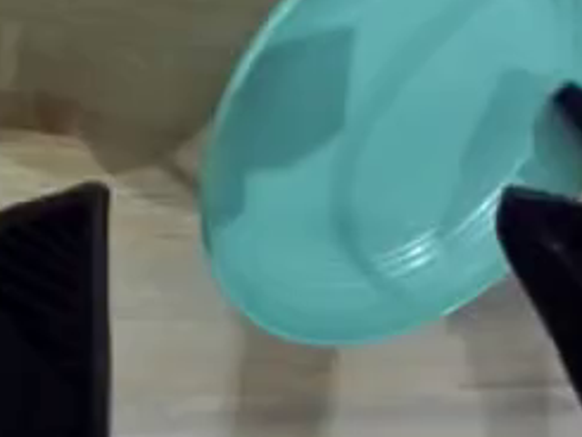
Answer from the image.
Tell me the distance from the viewpoint to point <364, 431>.

approximately 0.586 meters

Length of the straight line joining point <528, 414> and point <419, 383>?

approximately 0.126 meters

Estimate the camera's range to point <419, 383>.

approximately 0.600 meters

What's the distance between point <250, 24> and point <153, 207>?

approximately 0.101 meters

Report the depth value at point <250, 24>.

approximately 0.421 meters

Who's closer to the camera, point <153, 207> or point <528, 414>?

point <153, 207>

Need depth of point <222, 27> from the camera.

approximately 0.412 meters

what depth is point <124, 309> at

approximately 0.438 meters

